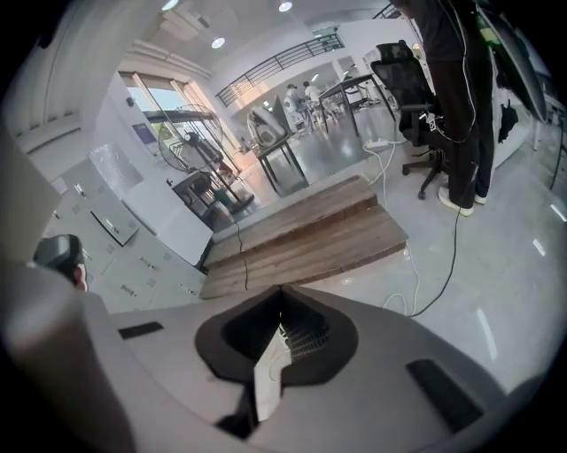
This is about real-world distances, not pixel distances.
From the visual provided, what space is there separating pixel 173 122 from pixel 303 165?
3.420m

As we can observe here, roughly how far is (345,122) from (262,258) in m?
3.133

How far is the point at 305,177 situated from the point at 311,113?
10.326ft

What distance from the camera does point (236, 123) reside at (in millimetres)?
4716

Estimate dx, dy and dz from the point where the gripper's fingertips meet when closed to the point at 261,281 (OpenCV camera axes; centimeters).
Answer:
(-14.8, 39.7, 80.9)

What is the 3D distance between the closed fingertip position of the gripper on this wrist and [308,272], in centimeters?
74.7

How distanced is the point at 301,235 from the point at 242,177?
3149 mm

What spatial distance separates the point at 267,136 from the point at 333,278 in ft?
4.129

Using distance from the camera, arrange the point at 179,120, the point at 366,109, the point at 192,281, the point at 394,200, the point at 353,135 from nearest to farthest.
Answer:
the point at 394,200, the point at 192,281, the point at 353,135, the point at 179,120, the point at 366,109

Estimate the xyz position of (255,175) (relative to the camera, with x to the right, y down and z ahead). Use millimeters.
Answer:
(-585, -950, 2738)

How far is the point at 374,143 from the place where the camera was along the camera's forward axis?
3.323 ft

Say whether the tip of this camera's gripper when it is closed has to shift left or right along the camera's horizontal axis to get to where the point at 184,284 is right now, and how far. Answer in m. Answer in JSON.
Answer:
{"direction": "left", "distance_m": 0.978}

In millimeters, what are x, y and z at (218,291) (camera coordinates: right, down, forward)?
(-593, 656, 1071)

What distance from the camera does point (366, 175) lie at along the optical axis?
1040mm

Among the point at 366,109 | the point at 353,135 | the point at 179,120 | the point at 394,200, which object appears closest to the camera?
the point at 394,200

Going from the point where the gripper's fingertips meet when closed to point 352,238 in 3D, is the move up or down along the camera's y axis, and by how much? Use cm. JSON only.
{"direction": "down", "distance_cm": 6.2}

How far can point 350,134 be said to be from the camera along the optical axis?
165.0 cm

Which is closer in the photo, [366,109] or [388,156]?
[388,156]

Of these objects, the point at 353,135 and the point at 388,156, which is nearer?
the point at 388,156

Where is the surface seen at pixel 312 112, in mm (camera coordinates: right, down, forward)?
(805, -2968, 3065)

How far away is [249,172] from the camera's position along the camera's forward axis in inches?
139.93

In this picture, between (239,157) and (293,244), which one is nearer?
(293,244)

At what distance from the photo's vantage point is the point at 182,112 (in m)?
2.531

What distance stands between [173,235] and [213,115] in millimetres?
5218

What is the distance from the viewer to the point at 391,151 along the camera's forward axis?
0.892 m

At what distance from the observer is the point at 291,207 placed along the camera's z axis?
1225mm

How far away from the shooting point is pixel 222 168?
289.6 centimetres
